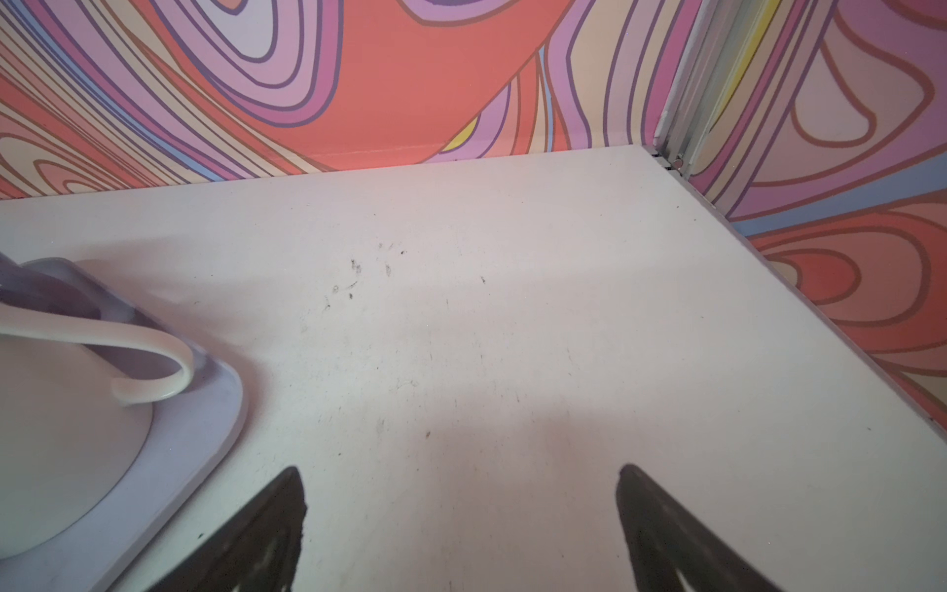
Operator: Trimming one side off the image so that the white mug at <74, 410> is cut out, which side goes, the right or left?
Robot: left
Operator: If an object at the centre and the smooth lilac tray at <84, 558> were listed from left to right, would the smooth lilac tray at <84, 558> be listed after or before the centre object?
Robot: before
